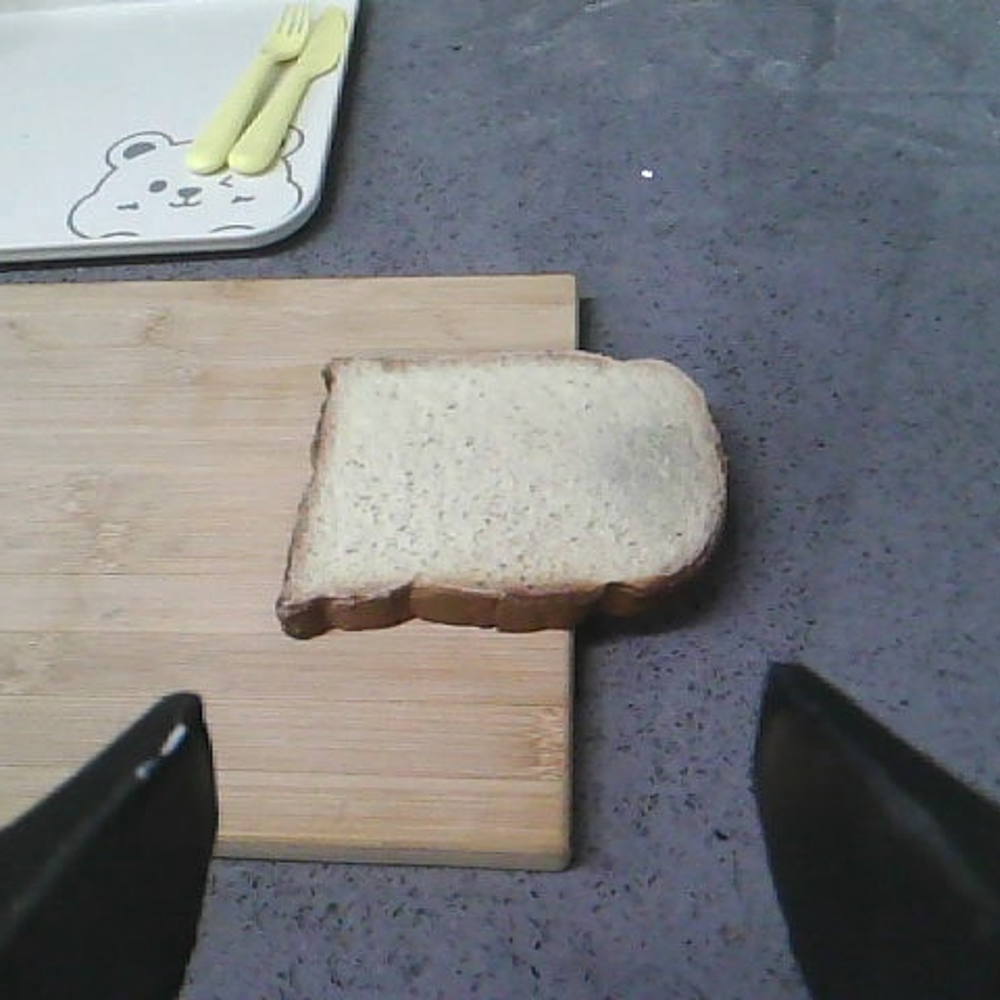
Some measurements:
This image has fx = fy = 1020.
[request] What is the current distance between the fingertips and the bread?
[reply] 21.5 cm
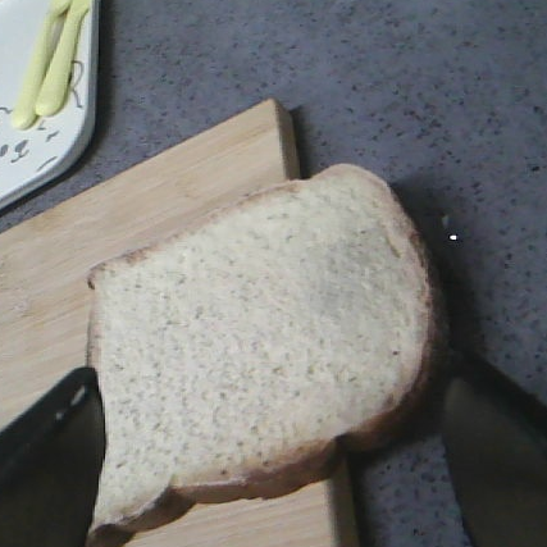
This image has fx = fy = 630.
[request] What is the current distance between the fingertips and the bread?
[reply] 9.4 cm
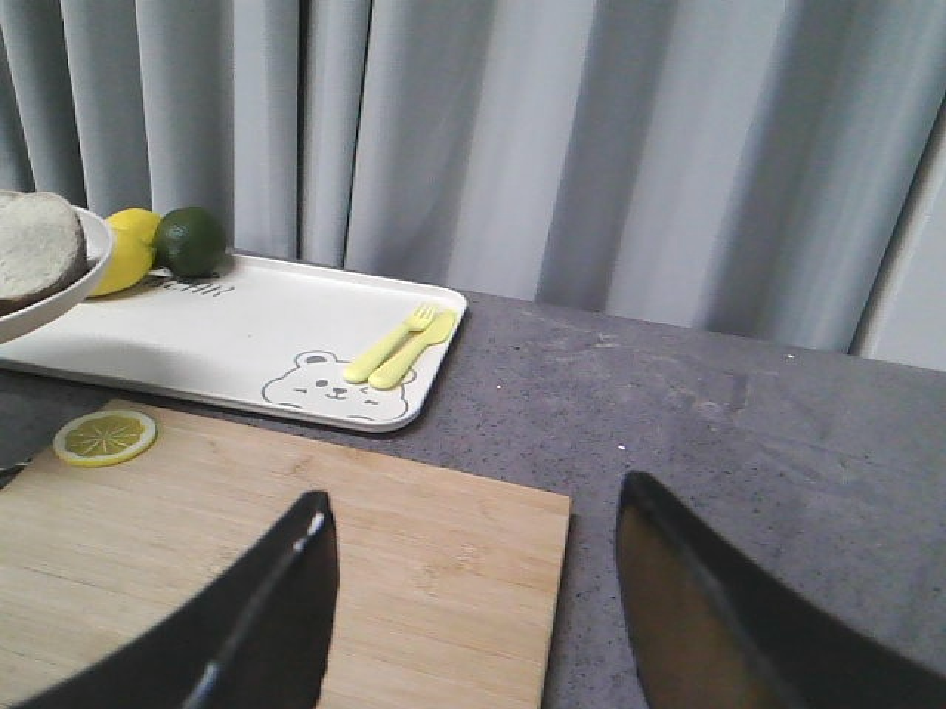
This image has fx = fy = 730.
[request] What is the current distance between the fingertips and the bread seen at (x=40, y=229)?
[reply] 41.6 cm
